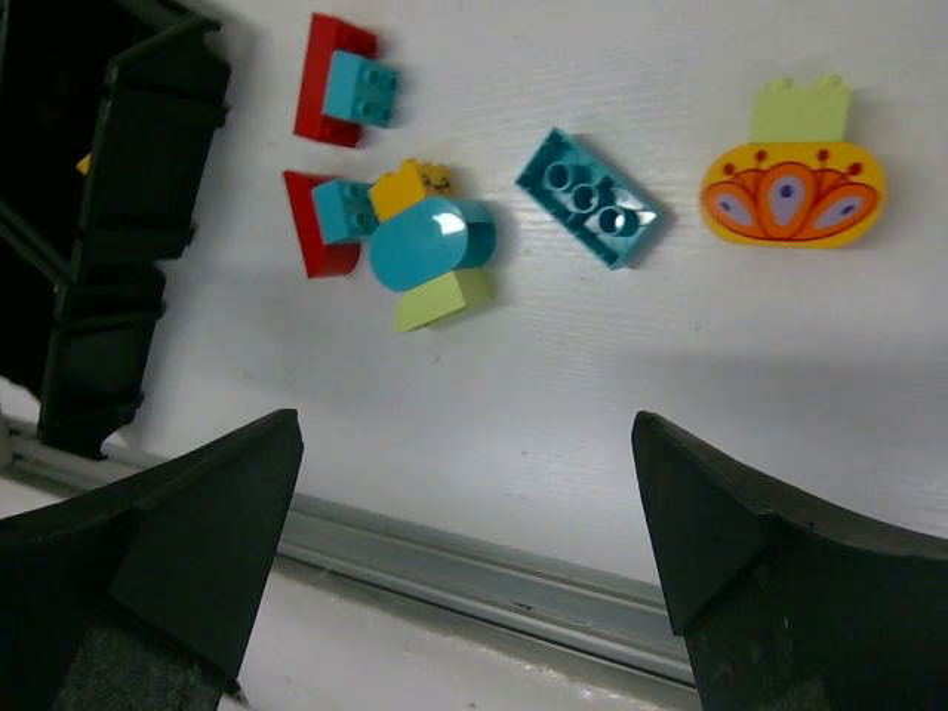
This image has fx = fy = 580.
Taking x as the pixel column, increasing rightward, which object would argmax over x return: the lime green lego near [791, 114] or the cyan lego near [600, 206]?
Answer: The lime green lego
Would you need to subtract from the lime green lego near [791, 114]'s x-coordinate to reach the centre's x?
Answer: Yes
